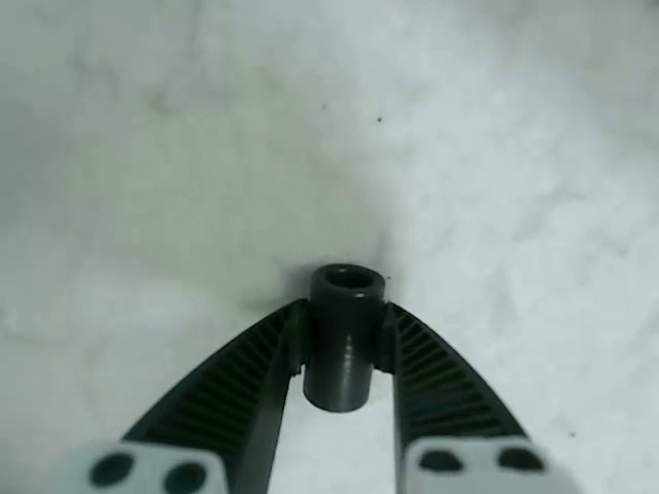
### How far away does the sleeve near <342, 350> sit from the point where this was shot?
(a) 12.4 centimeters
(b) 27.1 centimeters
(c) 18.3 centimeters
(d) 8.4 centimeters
a

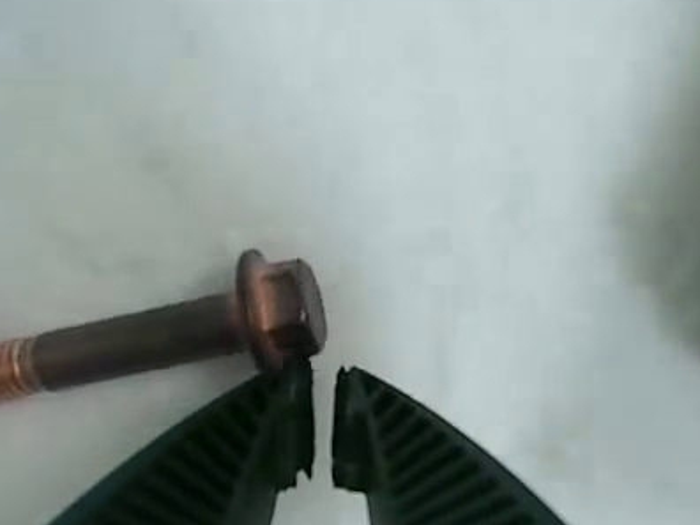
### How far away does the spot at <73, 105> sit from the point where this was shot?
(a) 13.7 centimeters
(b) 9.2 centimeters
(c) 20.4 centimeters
a

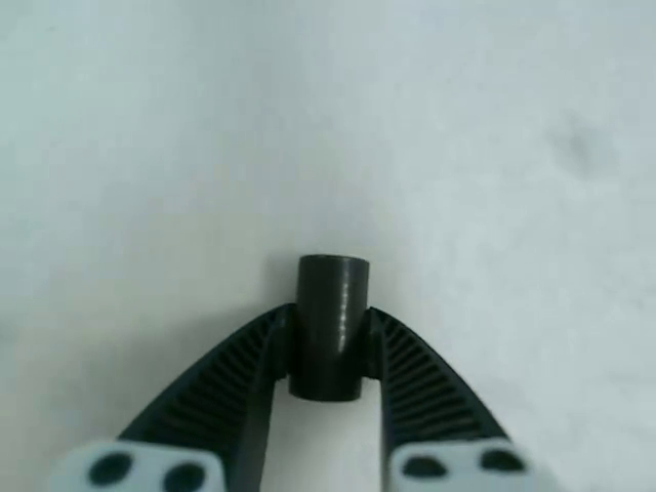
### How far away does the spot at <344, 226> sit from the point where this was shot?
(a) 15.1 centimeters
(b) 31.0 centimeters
a

